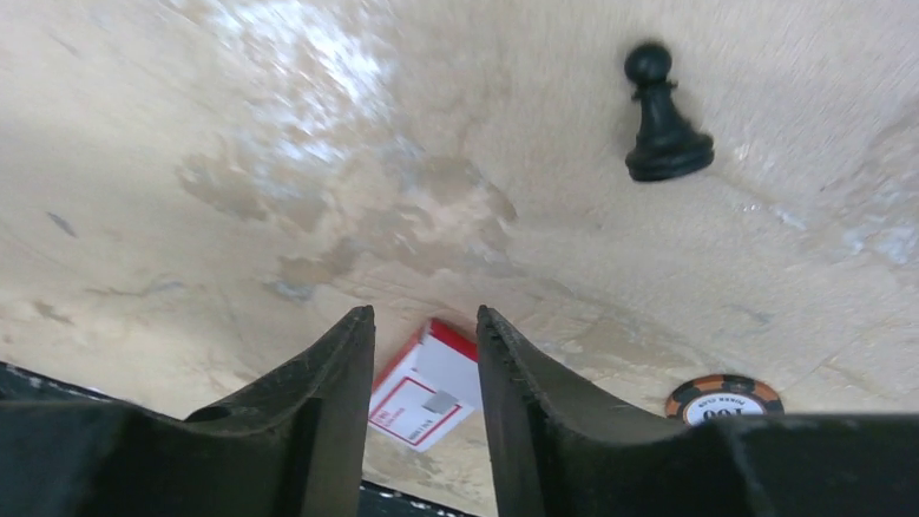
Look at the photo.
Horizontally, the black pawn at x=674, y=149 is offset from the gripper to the right.
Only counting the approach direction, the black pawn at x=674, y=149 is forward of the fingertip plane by 2 cm.
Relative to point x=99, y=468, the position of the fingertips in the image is higher.
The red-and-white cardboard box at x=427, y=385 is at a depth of 21 cm.
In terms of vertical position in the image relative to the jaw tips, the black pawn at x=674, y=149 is further up.
